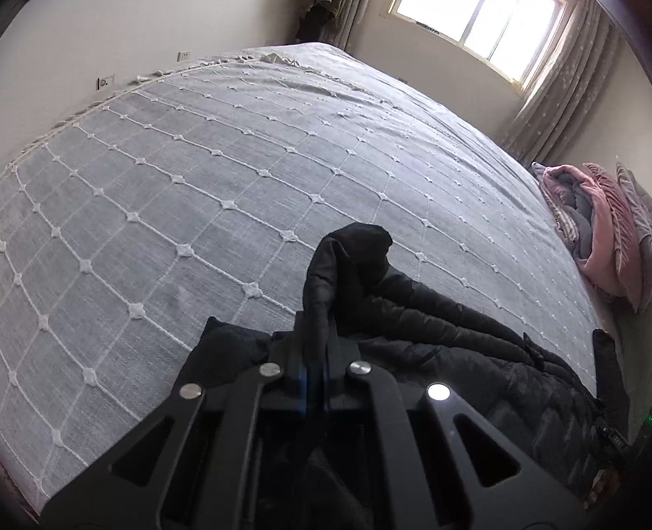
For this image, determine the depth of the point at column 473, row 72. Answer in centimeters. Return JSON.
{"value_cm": 130.9}
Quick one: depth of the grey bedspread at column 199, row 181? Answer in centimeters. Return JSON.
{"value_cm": 23.8}
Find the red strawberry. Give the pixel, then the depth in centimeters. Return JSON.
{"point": null, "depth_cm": null}
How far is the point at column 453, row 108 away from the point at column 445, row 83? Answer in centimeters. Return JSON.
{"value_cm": 21.3}
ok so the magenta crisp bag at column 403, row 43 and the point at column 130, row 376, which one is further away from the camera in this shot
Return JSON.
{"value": null}
